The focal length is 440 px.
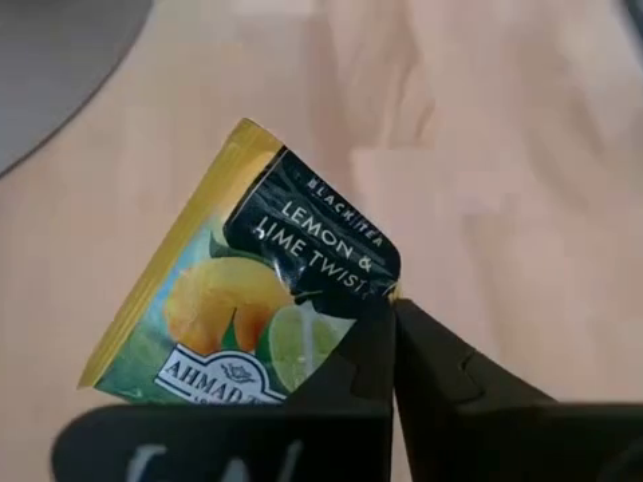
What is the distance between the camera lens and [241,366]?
0.344 feet

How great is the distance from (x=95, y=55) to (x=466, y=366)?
0.198 metres

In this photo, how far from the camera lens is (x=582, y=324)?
0.579ft

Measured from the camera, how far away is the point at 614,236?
196 mm

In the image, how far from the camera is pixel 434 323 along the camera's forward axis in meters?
0.086

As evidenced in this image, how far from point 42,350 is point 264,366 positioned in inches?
3.40

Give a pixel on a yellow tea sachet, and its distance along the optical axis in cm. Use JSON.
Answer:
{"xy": [249, 289], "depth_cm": 10.1}

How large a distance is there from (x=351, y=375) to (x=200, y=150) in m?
0.139

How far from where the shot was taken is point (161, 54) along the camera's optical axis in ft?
0.645

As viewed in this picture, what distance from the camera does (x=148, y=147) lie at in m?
0.178

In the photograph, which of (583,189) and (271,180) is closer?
(271,180)

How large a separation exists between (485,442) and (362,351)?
0.099ft

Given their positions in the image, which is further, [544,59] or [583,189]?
[544,59]

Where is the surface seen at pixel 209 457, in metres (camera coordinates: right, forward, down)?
(-0.009, 0.036, 0.018)

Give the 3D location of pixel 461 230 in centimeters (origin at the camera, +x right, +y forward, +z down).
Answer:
(6.1, 18.5, -0.4)

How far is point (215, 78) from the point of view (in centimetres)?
19.6

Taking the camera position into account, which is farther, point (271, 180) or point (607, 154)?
point (607, 154)

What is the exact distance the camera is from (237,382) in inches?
4.16
